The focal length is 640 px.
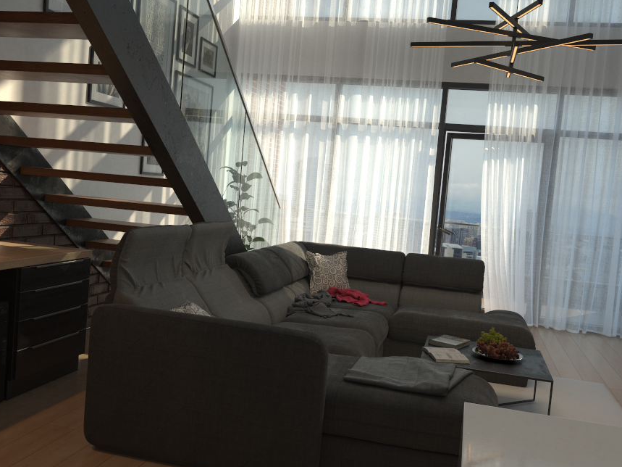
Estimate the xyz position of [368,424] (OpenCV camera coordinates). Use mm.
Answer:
(237, 780, 2631)

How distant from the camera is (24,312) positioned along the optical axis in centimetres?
337

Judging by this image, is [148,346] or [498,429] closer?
[498,429]

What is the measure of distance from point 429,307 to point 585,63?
3331 mm

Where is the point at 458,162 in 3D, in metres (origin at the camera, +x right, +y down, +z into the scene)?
(1.65, -0.79, 7.16)

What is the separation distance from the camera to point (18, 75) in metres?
3.36

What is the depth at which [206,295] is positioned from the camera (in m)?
3.55

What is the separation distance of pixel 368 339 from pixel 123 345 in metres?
1.53

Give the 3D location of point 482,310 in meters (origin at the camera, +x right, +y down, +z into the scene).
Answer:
(1.89, 0.85, 7.06)

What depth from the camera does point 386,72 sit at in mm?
6982

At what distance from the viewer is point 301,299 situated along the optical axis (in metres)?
4.56

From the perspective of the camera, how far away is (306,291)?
196 inches

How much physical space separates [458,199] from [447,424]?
488cm

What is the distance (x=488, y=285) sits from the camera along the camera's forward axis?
6.46 metres

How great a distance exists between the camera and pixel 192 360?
8.81ft

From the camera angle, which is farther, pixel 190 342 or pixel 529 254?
pixel 529 254

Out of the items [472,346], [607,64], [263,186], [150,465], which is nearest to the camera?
[150,465]

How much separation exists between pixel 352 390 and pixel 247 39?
5.35 m

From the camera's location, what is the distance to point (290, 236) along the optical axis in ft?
23.6

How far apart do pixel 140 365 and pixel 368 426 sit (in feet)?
3.27

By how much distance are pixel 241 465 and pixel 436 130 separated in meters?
4.85

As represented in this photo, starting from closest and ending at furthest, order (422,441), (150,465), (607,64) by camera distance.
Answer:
(422,441)
(150,465)
(607,64)

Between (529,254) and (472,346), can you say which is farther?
(529,254)
